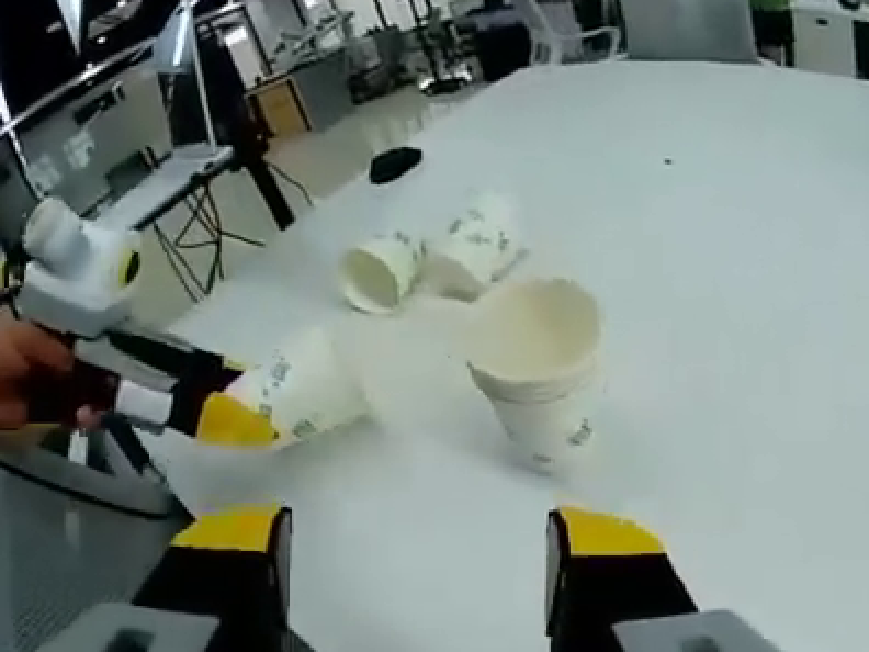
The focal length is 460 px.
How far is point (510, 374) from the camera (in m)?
0.199
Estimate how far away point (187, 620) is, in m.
0.053
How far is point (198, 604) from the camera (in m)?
0.060
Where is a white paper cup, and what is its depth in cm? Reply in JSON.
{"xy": [308, 389], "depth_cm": 27.1}
